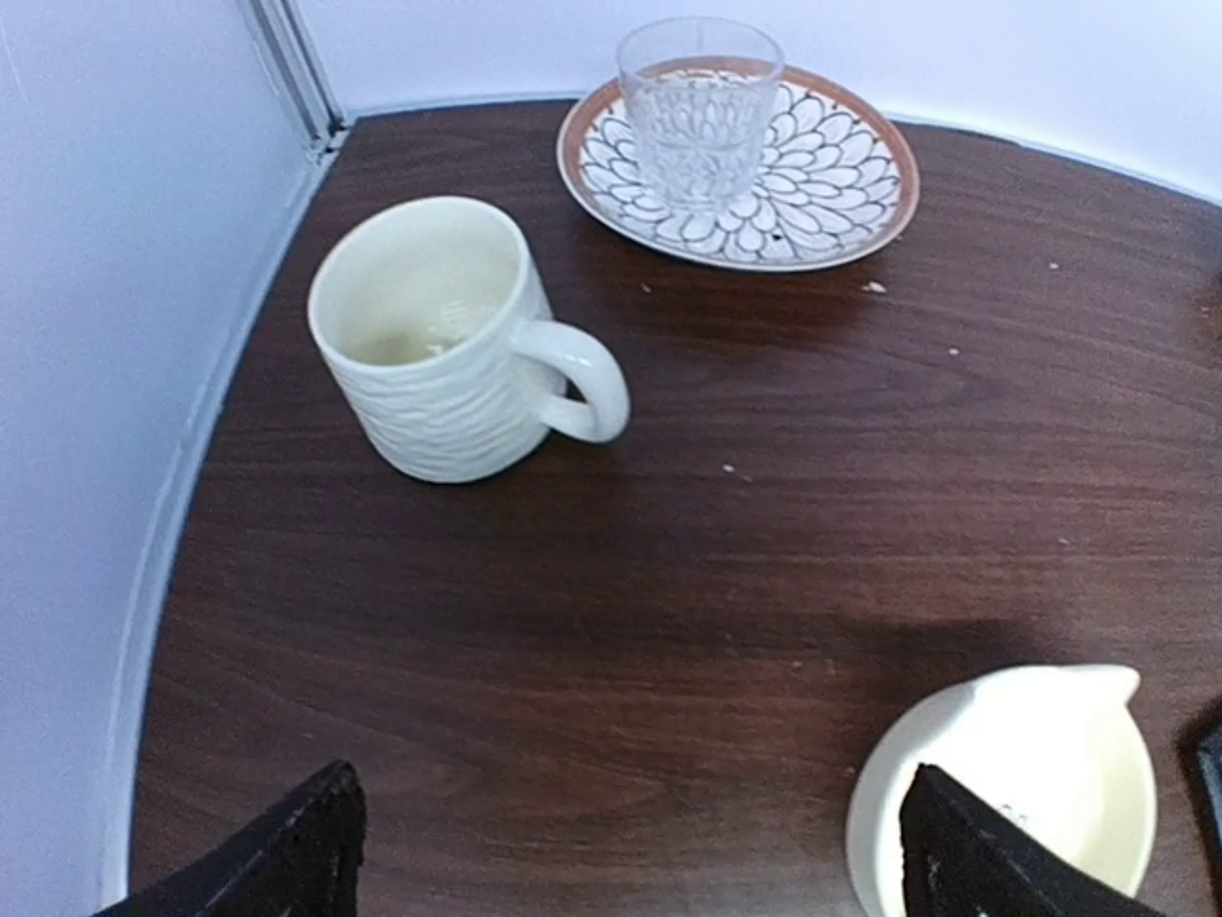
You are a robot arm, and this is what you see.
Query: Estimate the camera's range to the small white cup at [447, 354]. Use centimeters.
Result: 21.3 cm.
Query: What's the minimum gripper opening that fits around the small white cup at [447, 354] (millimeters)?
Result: Around 87 mm across.
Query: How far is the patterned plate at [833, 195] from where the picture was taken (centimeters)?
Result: About 34.4 cm from the camera.
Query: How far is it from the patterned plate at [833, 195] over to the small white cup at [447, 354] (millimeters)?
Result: Approximately 258 mm.
